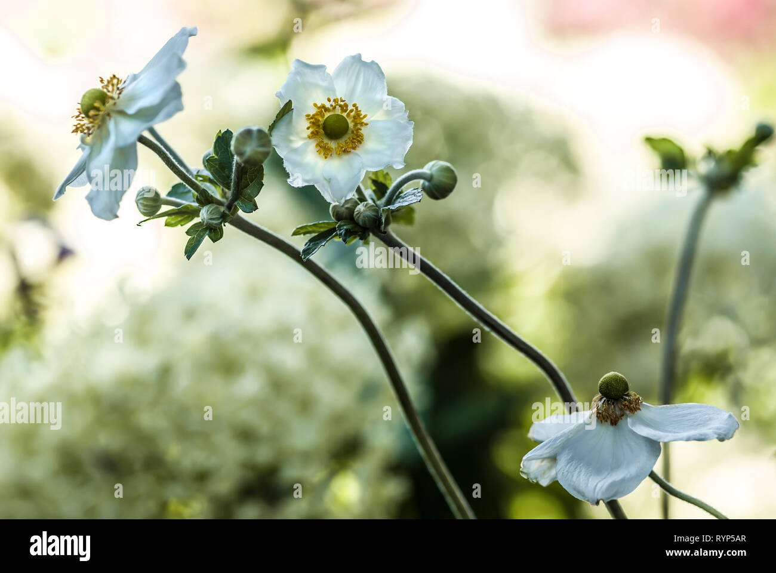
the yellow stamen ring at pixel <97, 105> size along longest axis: 0.02 m
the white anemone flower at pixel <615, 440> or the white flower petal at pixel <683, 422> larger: the white anemone flower
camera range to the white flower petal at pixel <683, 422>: 0.33 m
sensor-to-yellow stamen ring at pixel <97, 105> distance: 0.33 m
